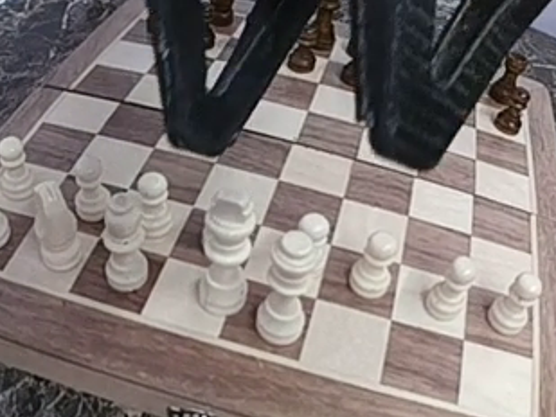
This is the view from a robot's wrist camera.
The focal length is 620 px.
further back: the spot at pixel column 191, row 270 or the spot at pixel column 452, row 171 ... The spot at pixel column 452, row 171
further back: the spot at pixel column 429, row 132 or the spot at pixel column 150, row 302 ... The spot at pixel column 150, row 302
further back: the spot at pixel column 283, row 333 or the spot at pixel column 290, row 119 ... The spot at pixel column 290, row 119
the spot at pixel column 290, row 119–the spot at pixel column 150, row 302 distance ... 0.132 m
estimated depth of the spot at pixel column 261, row 324 ... 0.219 m
the spot at pixel column 452, row 171 / the spot at pixel column 191, row 270 distance ... 0.145 m
